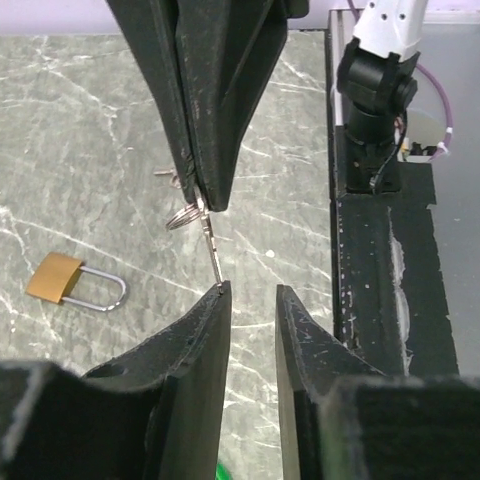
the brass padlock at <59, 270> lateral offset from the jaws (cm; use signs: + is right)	-24.6
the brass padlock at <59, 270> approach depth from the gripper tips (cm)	21.0
